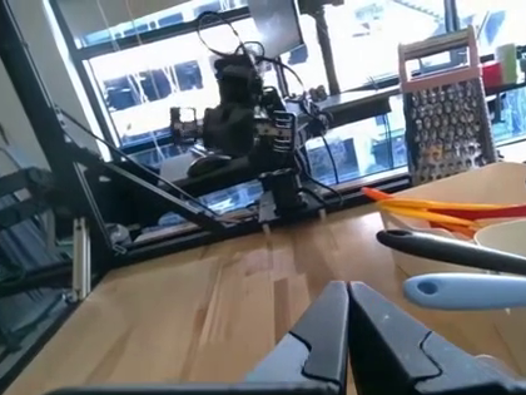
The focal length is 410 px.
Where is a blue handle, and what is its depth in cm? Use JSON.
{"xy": [447, 290], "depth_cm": 21.2}
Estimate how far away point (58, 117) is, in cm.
66.5
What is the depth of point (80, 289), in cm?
67.2
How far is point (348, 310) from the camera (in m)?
0.09
